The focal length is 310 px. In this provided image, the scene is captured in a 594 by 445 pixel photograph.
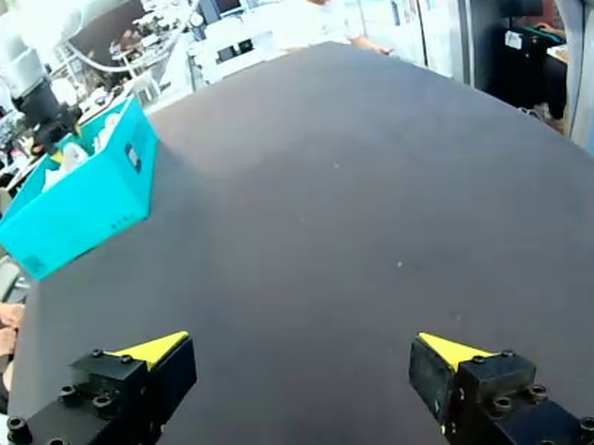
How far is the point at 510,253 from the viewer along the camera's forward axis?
9.91 inches

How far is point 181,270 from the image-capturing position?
14.25 inches

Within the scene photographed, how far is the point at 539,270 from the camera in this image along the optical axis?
226mm

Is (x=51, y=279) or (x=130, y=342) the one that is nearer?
(x=130, y=342)

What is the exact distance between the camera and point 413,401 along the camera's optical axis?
19.3 centimetres

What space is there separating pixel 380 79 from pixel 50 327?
792 millimetres

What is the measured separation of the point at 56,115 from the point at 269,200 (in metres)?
0.547

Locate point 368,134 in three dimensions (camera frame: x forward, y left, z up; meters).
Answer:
(0.460, -0.111, 0.137)

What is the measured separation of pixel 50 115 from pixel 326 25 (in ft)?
4.261

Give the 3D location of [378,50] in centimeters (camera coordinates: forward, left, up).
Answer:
(129.5, -39.2, 83.5)

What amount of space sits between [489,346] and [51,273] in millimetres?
672

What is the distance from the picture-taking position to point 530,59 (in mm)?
1333

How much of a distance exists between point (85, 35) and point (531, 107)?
19.630 ft

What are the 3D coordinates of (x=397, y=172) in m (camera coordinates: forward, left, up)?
(0.379, -0.129, 0.064)

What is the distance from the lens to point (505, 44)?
4.745 ft

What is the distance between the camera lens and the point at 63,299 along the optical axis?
0.386m

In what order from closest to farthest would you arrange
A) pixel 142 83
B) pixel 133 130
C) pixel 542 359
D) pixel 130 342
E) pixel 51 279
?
pixel 542 359
pixel 130 342
pixel 51 279
pixel 133 130
pixel 142 83

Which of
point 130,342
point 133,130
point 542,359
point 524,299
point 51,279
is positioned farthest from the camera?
point 133,130

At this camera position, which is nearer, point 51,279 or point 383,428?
point 383,428

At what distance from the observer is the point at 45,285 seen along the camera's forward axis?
0.430 metres

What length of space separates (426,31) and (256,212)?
193.9 centimetres

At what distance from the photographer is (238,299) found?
309 millimetres

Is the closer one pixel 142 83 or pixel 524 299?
pixel 524 299
